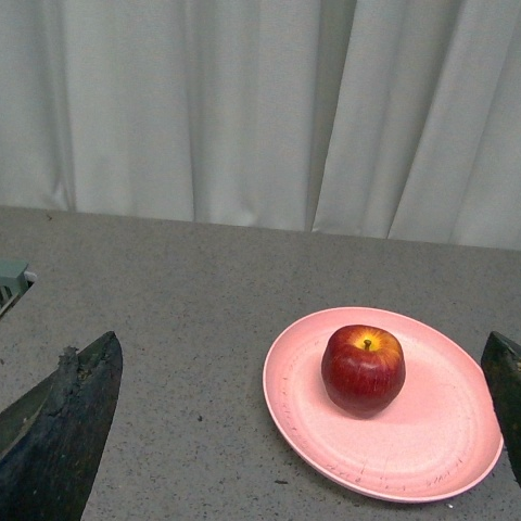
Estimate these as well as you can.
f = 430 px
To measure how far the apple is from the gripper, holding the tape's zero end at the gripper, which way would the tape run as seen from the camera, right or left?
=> right
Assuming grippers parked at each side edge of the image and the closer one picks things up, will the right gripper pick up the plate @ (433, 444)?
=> yes
